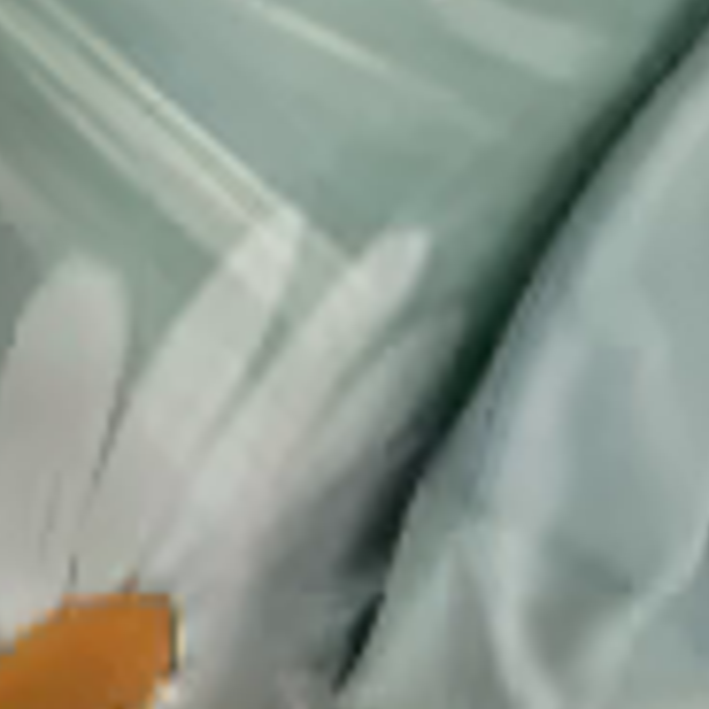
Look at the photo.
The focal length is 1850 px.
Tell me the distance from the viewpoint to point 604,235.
20.5 centimetres
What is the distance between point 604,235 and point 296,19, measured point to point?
6.8 centimetres
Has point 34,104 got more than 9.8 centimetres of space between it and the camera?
yes
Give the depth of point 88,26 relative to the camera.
13.0 centimetres
